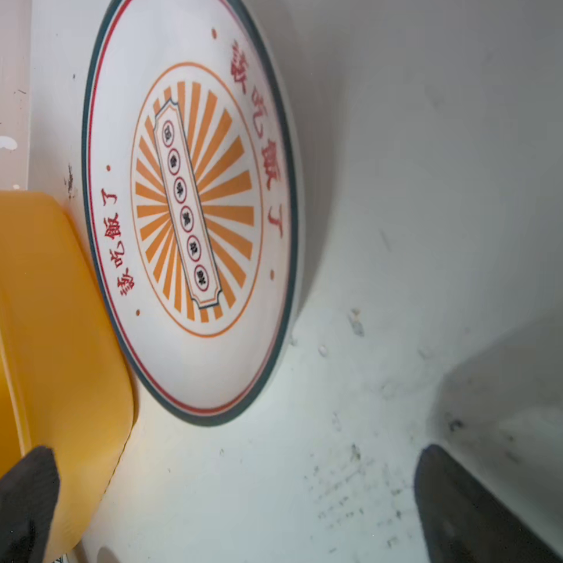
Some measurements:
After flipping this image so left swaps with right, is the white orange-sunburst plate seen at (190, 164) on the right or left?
right
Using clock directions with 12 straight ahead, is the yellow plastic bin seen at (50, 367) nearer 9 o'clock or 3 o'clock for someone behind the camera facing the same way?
9 o'clock
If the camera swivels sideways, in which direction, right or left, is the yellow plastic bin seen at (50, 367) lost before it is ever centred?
right
